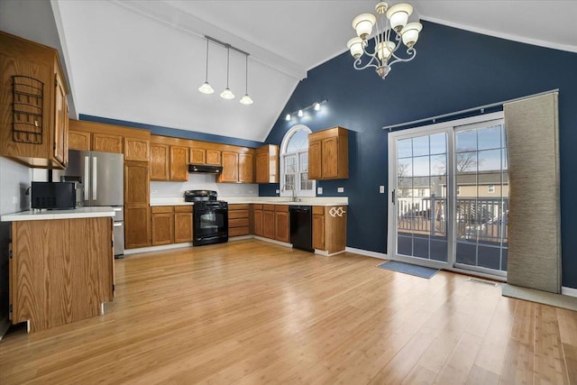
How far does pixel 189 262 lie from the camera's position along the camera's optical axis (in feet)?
13.1

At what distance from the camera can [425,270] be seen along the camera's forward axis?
3.56 metres

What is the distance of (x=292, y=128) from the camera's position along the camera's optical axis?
6.06 m

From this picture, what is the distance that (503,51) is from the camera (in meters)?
3.07

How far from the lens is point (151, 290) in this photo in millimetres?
2826

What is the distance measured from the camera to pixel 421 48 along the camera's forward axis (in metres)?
3.80

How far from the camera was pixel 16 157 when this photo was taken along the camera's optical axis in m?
2.10

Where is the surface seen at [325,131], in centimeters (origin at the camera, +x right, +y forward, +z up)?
(73, 481, 122)

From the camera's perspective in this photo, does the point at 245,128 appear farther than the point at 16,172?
Yes

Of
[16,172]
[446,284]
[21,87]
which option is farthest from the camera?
[446,284]

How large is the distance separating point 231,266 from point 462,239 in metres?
3.52

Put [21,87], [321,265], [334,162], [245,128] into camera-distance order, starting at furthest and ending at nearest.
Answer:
1. [245,128]
2. [334,162]
3. [321,265]
4. [21,87]

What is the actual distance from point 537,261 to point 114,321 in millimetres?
4513

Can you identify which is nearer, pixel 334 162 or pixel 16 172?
pixel 16 172

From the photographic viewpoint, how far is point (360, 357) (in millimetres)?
1668

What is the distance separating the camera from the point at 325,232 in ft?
14.6

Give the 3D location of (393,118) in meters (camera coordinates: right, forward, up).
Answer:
(1.81, 4.15, 1.27)

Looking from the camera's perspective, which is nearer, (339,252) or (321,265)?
(321,265)

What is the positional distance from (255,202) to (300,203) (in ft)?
5.11

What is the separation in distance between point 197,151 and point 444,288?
17.5 feet

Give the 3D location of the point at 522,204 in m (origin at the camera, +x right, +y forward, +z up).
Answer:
(2.81, 2.89, -0.14)

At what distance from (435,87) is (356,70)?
154cm

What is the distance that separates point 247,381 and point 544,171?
12.1 feet
